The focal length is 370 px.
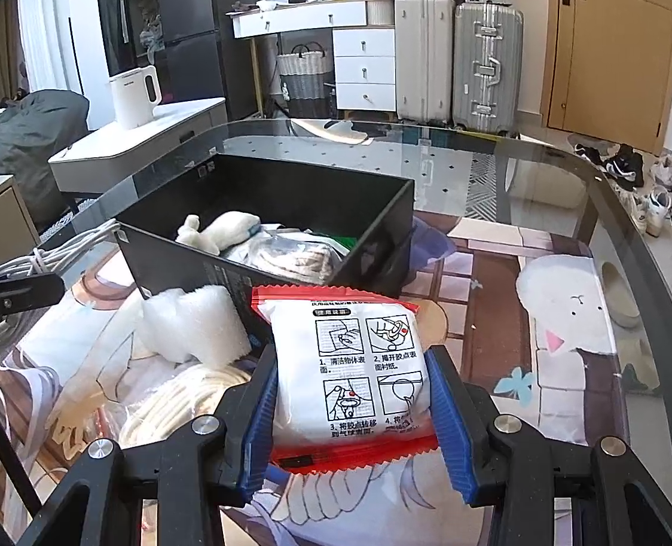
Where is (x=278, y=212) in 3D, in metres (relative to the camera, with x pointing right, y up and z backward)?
(-0.047, 0.049, -0.292)

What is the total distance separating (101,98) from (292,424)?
3488 mm

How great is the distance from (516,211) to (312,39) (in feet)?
7.401

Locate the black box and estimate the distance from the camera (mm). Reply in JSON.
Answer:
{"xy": [183, 264], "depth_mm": 192}

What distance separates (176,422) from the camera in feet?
0.527

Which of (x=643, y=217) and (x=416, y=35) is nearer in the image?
(x=643, y=217)

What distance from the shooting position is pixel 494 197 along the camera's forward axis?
370 mm

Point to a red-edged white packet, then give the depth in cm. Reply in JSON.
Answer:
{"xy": [353, 372], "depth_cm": 10.5}

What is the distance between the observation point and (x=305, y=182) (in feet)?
0.874

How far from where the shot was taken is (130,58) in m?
2.172

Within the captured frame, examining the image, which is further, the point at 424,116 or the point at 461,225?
the point at 424,116

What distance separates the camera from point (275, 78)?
2.209 m

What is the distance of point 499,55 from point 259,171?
5.583 feet

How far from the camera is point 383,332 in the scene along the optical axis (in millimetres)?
114

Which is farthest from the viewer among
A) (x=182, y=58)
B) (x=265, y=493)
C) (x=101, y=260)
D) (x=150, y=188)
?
(x=182, y=58)

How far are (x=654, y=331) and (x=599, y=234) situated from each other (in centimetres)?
13.4

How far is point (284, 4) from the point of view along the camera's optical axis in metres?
1.650

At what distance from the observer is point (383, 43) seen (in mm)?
1626

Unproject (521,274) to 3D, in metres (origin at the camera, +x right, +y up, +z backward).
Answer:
(0.143, -0.001, -0.260)
